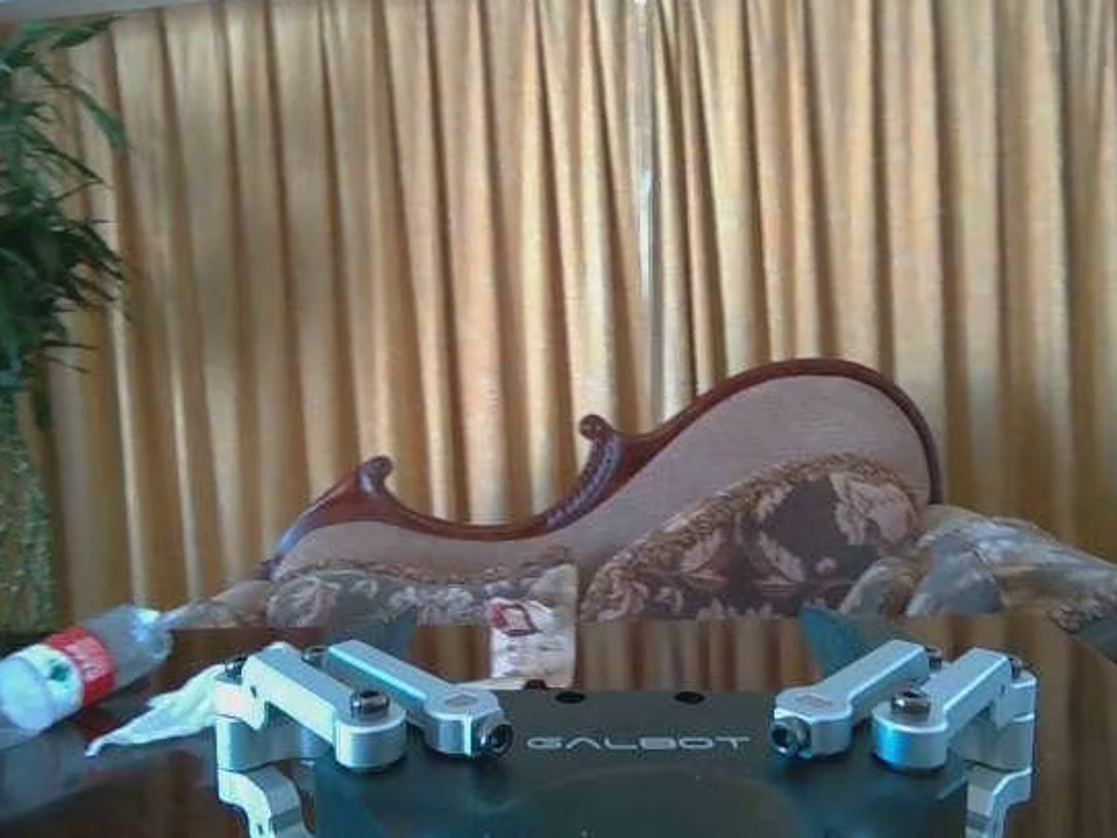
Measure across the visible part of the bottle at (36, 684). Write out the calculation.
True size ≈ 6.0 cm
Edge pixels: (20, 650), (54, 721)
Apparent size = √((54 − 20)² + (721 − 650)²) = 79 px
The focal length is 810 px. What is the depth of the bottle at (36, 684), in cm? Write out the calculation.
Distance = focal length × true size / apparent size = 810 × 6.0 / 79 = 61.5 cm
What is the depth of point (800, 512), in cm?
166.5
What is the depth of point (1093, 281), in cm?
236.6
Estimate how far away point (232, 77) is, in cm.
257.5
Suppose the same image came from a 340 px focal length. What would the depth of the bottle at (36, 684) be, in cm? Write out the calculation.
Distance = focal length × true size / apparent size = 340 × 6.0 / 79 = 25.8 cm
